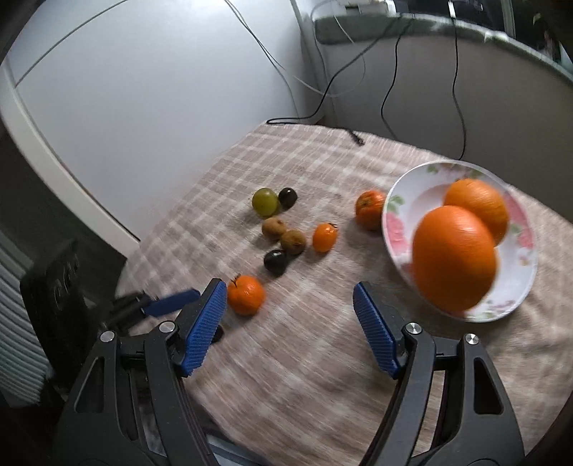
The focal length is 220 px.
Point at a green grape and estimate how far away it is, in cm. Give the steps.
Pixel: (265, 201)
Endpoints: (255, 192), (274, 211)
Apparent span = √((274 − 255)² + (211 − 192)²) = 27 px
Physical span ≈ 3.4 cm
Depth = focal length × physical span ÷ apparent span = 220 × 3.4 ÷ 27 = 27.7 cm
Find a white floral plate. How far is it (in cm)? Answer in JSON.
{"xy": [418, 191], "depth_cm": 20.6}
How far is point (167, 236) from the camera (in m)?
0.314
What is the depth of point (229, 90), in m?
0.380
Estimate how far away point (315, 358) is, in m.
0.162
